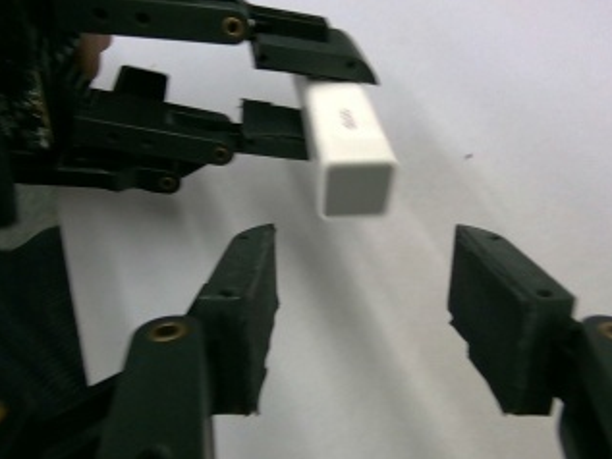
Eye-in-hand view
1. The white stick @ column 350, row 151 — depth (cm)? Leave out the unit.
10.6
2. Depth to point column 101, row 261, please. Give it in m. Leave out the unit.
0.203
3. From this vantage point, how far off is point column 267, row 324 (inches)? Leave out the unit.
3.4
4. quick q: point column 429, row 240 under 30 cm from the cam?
yes
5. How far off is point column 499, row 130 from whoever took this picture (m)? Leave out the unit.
0.210
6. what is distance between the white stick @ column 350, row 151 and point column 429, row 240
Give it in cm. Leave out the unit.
9.6
